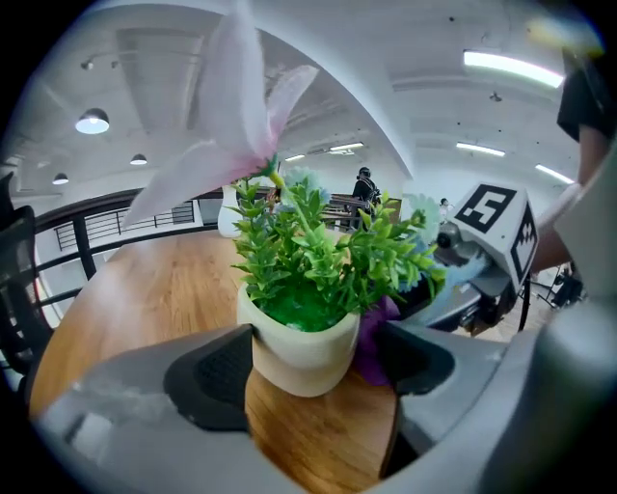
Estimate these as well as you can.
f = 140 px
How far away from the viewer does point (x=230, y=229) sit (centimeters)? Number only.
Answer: 52.8
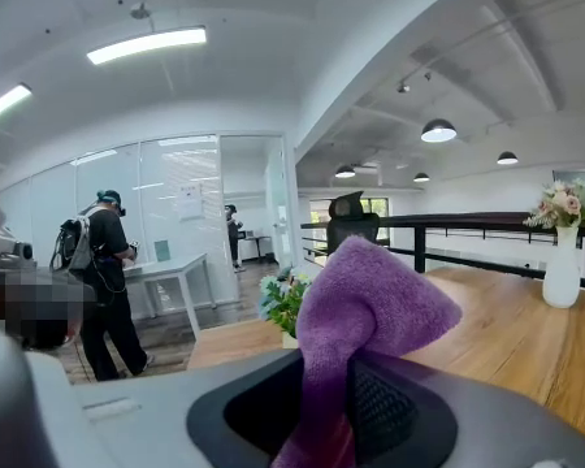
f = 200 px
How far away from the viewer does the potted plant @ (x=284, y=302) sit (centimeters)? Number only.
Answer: 29.2
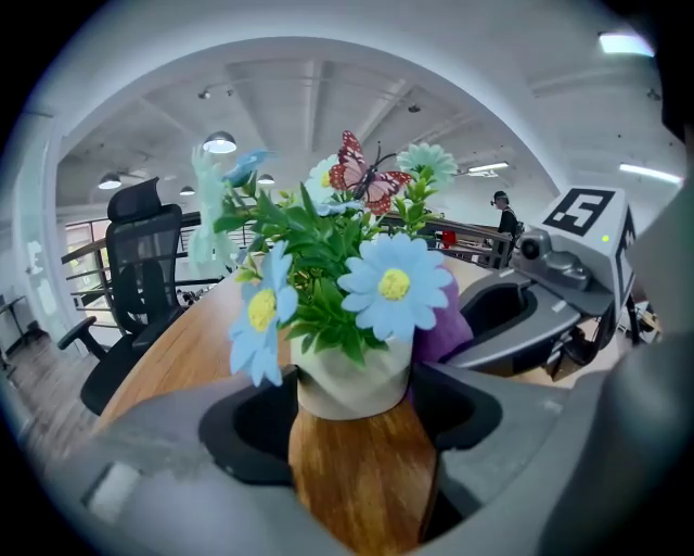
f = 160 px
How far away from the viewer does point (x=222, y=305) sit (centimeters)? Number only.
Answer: 25.3
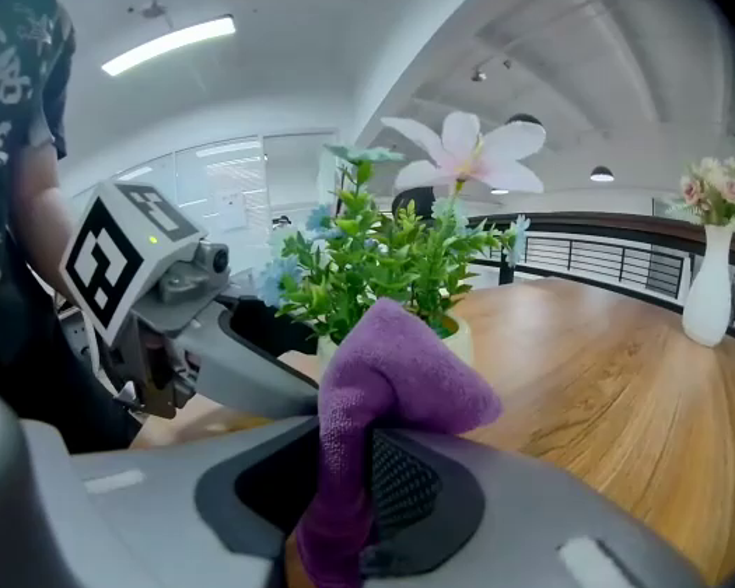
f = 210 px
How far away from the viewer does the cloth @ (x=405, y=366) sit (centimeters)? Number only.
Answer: 9.4
